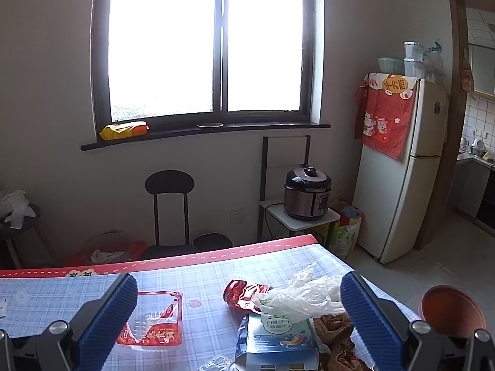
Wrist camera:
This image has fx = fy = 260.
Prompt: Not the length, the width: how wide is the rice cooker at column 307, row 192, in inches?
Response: About 10.4 inches.

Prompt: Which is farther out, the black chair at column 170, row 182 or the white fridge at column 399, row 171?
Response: The white fridge.

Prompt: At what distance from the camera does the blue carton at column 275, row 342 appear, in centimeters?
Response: About 37.3 centimeters.

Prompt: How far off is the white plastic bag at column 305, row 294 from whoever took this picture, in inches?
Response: About 14.6 inches.

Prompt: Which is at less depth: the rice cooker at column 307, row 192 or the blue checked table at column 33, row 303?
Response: The blue checked table.

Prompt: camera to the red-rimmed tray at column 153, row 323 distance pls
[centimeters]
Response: About 43.3 centimeters.

